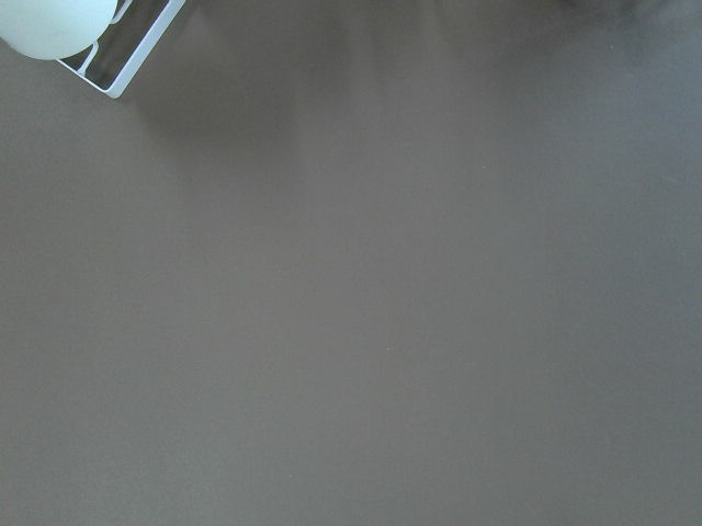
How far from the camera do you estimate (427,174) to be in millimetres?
356

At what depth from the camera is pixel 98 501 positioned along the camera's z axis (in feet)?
1.18

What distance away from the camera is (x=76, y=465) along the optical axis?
360 millimetres

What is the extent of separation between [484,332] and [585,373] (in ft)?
0.24

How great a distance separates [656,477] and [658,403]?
0.05 m

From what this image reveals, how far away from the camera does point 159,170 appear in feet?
1.18

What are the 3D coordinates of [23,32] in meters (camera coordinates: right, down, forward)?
(-0.179, -0.128, 0.276)

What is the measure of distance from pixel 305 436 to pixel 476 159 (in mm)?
228

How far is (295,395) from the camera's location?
1.173ft

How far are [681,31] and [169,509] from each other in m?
0.49

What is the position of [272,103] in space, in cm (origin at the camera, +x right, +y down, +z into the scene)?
(-5.5, -11.4, 35.8)

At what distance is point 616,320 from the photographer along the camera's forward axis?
352 millimetres

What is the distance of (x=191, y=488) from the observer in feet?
1.17

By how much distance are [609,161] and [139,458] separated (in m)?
0.39

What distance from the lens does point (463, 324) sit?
35.6 centimetres

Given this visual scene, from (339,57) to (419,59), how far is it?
0.183 feet

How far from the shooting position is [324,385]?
0.36 m

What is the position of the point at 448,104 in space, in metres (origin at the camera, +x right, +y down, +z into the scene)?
(0.067, -0.113, 0.356)
